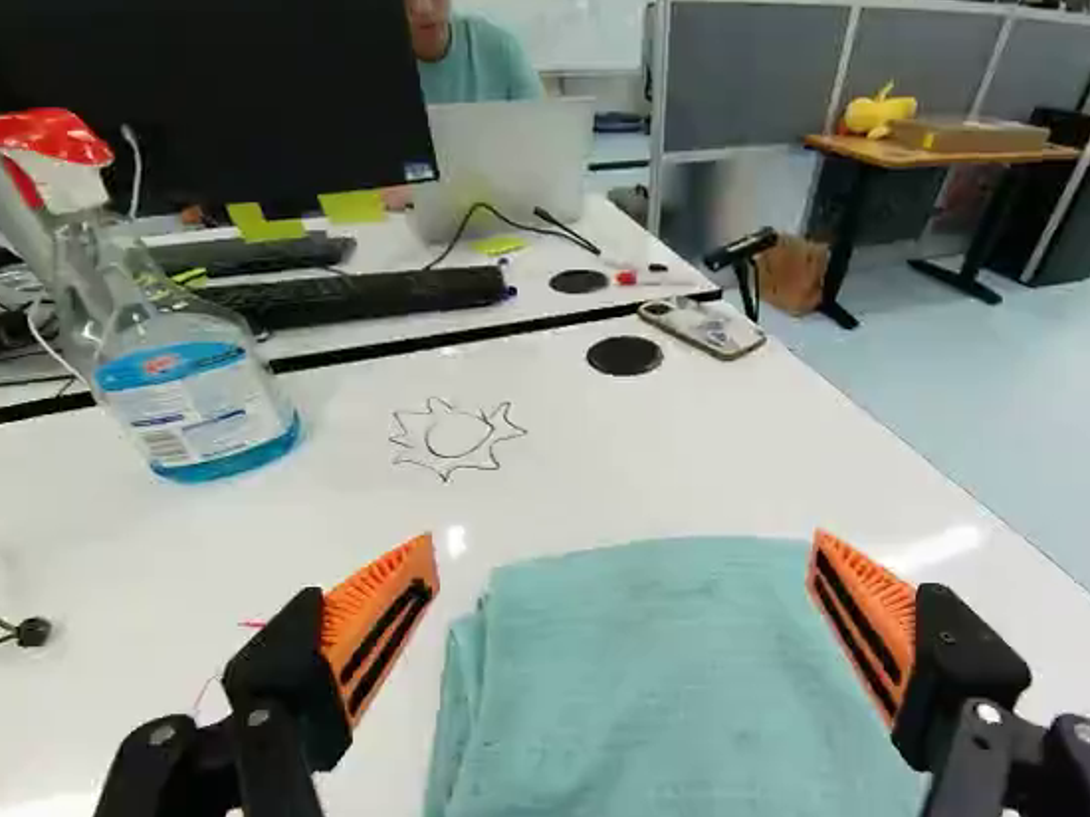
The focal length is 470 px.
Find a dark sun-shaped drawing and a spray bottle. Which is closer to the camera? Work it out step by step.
Dark sun-shaped drawing: pixel (454, 437), depth: about 44.3 cm
Spray bottle: pixel (195, 375), depth: about 35.1 cm
Comparison: 35.1 < 44.3
Closer to the camera: spray bottle
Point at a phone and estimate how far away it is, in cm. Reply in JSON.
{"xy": [704, 326], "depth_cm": 58.9}
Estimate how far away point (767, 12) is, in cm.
171.0
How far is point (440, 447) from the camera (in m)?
0.432
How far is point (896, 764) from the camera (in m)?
0.226
